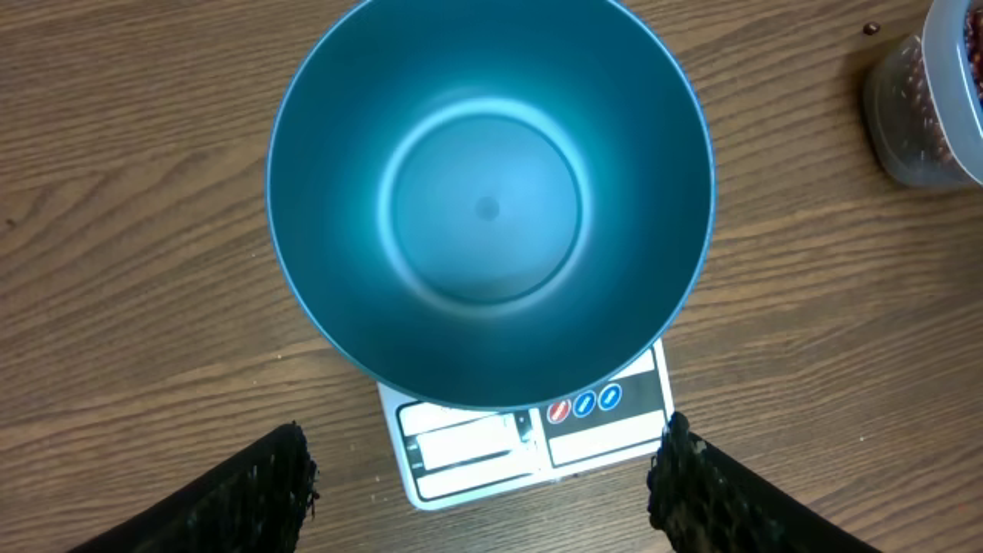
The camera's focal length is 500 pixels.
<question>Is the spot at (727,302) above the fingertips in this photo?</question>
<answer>Yes.</answer>
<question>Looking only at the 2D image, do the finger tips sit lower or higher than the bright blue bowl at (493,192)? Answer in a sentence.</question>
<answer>The finger tips are lower in the 2D image.</answer>
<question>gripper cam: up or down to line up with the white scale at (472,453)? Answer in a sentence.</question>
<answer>In my own camera frame, to point at the white scale I have to go down.</answer>
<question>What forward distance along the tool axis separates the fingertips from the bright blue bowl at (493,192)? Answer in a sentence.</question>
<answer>The forward offset of the bright blue bowl from the gripper's fingertips along the tool axis is 17.7 centimetres.</answer>
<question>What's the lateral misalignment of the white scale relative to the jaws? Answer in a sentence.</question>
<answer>Laterally, the white scale lies away from the gripper tips by 1.1 centimetres left.</answer>
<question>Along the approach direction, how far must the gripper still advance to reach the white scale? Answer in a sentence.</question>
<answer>The fingertips would draw even with the white scale after a forward move of 12.7 centimetres.</answer>
